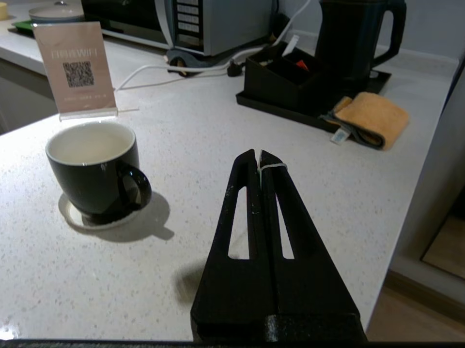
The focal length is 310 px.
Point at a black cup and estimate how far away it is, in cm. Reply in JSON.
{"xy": [92, 169], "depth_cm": 30.9}
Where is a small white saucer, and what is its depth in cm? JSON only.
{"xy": [69, 219], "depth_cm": 37.2}
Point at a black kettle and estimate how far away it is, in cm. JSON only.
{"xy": [351, 38], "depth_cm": 64.5}
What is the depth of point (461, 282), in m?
1.091
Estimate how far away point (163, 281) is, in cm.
31.6
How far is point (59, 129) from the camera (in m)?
0.535
